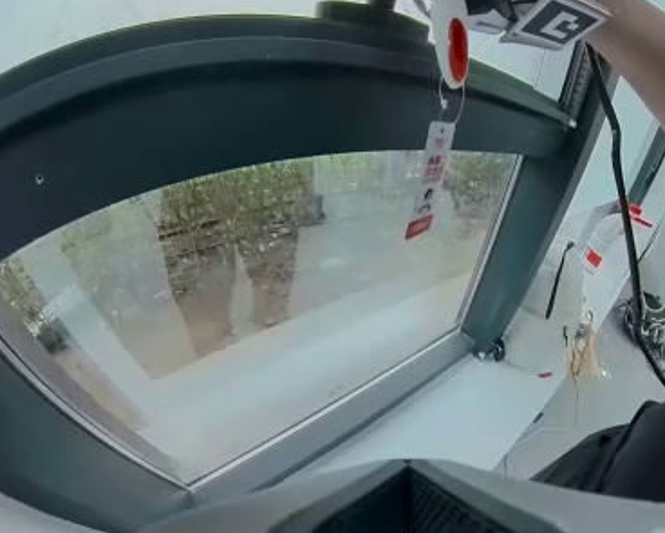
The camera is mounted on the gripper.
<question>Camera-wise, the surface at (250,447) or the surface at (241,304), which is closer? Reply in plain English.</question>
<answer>Should be the surface at (241,304).</answer>
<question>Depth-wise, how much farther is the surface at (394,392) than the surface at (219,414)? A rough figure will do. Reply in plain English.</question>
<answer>174 mm more distance.</answer>
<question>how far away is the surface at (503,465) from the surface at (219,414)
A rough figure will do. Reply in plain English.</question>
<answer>1030 mm or so.</answer>
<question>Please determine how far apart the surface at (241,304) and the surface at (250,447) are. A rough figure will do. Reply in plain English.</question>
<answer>It's about 384 mm.</answer>
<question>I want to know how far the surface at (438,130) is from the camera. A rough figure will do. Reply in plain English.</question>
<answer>About 270 mm from the camera.</answer>
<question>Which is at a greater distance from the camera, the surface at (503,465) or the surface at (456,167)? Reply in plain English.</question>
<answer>The surface at (503,465), by depth.</answer>
